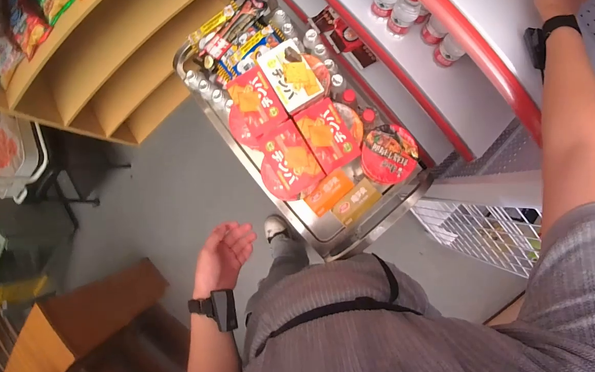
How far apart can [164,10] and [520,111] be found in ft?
3.81

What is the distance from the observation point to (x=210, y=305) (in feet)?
1.56

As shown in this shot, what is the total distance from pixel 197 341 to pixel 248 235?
0.22 meters

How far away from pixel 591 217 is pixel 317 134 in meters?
0.56

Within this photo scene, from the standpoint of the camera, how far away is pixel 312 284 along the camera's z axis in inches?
20.52

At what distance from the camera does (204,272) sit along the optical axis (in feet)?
1.64

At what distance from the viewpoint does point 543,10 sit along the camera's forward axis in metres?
0.32

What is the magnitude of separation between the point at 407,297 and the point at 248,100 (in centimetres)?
51.7

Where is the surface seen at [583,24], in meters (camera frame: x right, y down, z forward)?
(0.598, -0.323, 0.394)

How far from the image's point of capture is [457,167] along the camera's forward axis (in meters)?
1.08

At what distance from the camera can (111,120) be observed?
1250 mm

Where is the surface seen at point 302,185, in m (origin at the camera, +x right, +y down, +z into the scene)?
(0.011, -0.001, 0.692)

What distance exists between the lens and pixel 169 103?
5.129 feet

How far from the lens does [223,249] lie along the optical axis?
57.9 cm

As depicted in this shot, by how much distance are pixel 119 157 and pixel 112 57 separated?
754 millimetres

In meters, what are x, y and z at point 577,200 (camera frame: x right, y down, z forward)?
(0.257, 0.026, 0.210)

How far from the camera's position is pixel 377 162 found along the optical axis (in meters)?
0.71
